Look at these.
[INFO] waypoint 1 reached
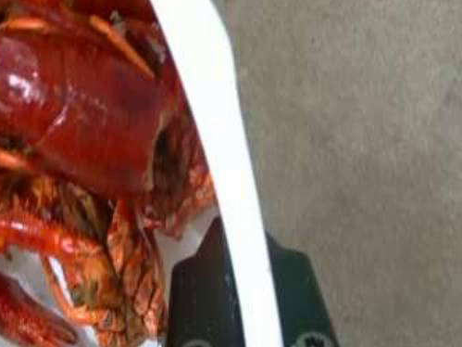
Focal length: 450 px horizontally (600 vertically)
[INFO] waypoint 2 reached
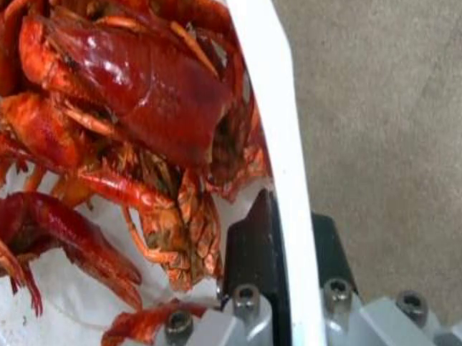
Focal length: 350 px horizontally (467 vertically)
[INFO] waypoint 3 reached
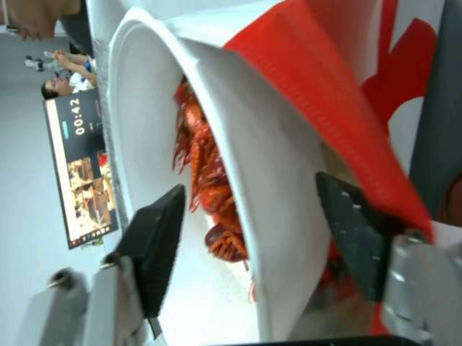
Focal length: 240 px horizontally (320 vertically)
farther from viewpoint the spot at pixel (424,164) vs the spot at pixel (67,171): the spot at pixel (67,171)
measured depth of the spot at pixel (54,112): 93.4 centimeters
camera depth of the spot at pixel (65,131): 94.6 centimeters
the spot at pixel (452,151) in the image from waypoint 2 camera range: 60.8 centimeters
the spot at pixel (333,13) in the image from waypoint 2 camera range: 63.8 centimeters
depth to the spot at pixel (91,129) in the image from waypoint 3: 99.2 centimeters
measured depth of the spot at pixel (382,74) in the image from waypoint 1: 65.7 centimeters
